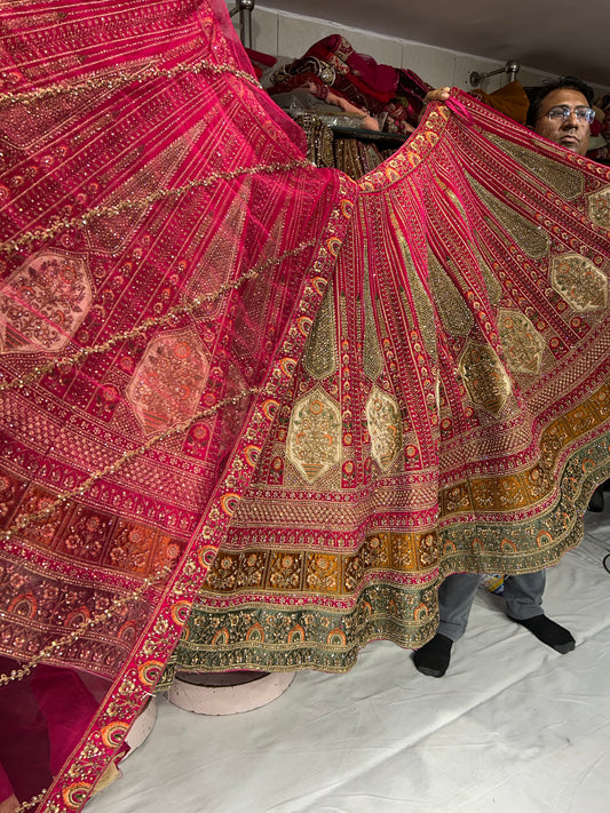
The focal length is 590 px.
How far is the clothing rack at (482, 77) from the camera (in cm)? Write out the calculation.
Edge pixels: (469, 83), (520, 68)
Actual size ≈ 20.7 cm
Size in pixels = √((520 - 469)² + (83 - 68)²) = 53 px
Distance = focal length · actual size / size in pixels = 590 · 20.7 / 53 = 230.4 cm
